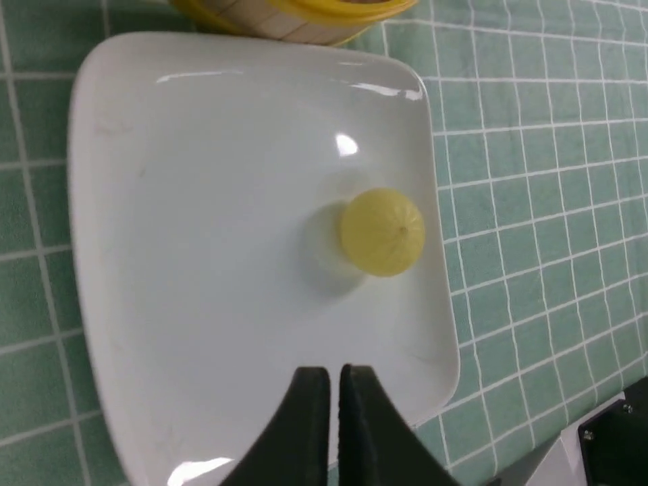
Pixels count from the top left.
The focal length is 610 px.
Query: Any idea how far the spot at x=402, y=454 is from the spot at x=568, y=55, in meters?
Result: 0.555 meters
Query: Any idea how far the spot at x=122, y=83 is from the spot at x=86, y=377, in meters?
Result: 0.137 meters
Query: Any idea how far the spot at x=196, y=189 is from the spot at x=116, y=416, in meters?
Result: 0.117 meters
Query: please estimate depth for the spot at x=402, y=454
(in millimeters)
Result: 83 millimeters
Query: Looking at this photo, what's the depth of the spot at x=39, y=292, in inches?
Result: 10.6 inches
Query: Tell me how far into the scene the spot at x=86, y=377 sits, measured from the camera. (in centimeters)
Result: 28.2 centimeters
